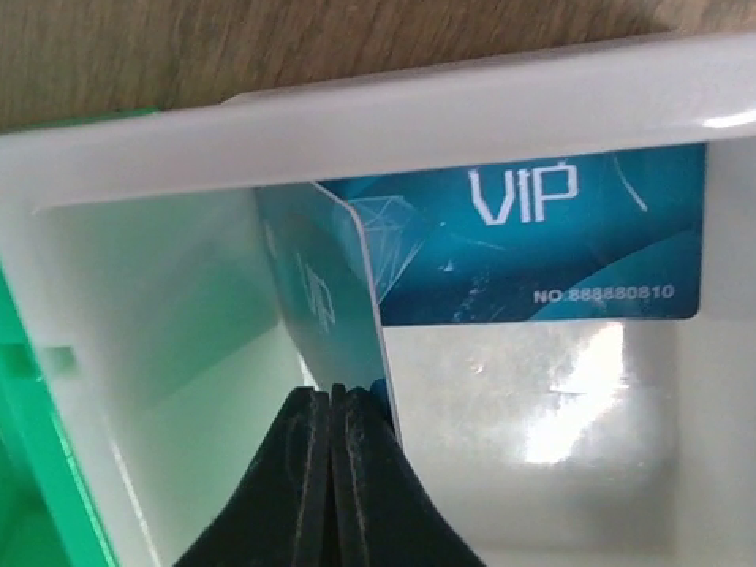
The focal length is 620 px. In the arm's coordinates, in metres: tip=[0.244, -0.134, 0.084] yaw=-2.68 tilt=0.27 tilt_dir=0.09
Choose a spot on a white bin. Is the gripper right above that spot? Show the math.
White bin: at (124, 227)
Where the gripper would land: (382, 285)
Error right in the image: about -0.036 m
Error up in the image: about 0.027 m
Image right, in the arm's axes = (cos(yaw), sin(yaw)) = (cos(-2.68), sin(-2.68)) = (-0.895, -0.445)
Image up, in the arm's axes = (-sin(yaw), cos(yaw)) = (0.445, -0.895)
Move = error right * image right + error up * image up = -0.036 * (-0.895, -0.445) + 0.027 * (0.445, -0.895) = (0.044, -0.008) m
Goal = tip + move = (0.244, -0.134) + (0.044, -0.008) = (0.288, -0.142) m
Length of the move = sqrt(0.044^2 + (-0.008)^2) = 0.045 m
Lined up (within 0.02 m)? 0.045 >= 0.02, so no
